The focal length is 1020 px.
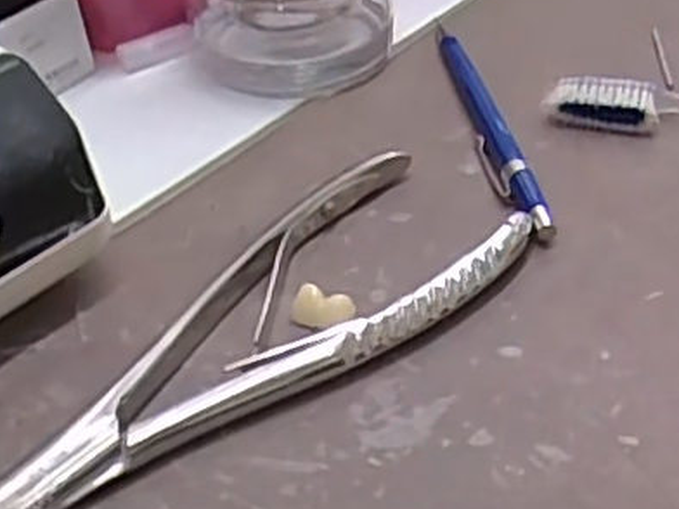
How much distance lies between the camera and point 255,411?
255mm

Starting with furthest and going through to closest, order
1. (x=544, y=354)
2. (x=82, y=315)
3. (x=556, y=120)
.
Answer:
(x=556, y=120) > (x=82, y=315) > (x=544, y=354)

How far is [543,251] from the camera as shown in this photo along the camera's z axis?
0.973ft

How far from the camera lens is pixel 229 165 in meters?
0.341

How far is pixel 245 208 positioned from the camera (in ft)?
1.056

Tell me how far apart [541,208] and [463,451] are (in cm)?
8.8

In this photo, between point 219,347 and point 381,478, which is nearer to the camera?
point 381,478

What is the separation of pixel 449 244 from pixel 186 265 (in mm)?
77

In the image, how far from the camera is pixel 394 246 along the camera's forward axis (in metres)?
0.306

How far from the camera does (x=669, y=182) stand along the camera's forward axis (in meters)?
0.319

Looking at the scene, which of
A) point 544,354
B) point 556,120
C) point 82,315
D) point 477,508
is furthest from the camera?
point 556,120

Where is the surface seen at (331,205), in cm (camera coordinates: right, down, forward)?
(-0.2, -1.5, 31.0)

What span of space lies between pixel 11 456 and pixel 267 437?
0.060 m

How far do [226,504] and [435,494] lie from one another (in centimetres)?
4.8

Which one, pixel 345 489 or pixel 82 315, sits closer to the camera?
pixel 345 489

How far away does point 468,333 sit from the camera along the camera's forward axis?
27.3cm

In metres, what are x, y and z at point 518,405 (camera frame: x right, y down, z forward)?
(0.045, 0.038, 0.252)

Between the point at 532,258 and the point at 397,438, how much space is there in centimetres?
7.6

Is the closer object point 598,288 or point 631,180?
point 598,288

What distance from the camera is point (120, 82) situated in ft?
1.304

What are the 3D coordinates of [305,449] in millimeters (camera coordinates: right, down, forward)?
(-8, 47, 248)

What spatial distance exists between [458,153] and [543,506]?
147 millimetres

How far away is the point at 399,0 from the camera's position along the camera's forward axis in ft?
1.644
